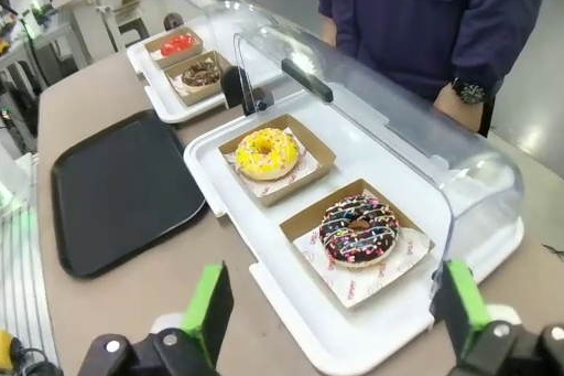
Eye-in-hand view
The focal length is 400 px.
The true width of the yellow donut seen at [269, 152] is 3.6 in.
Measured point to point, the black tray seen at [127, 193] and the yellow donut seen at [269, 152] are 9.9 in apart.
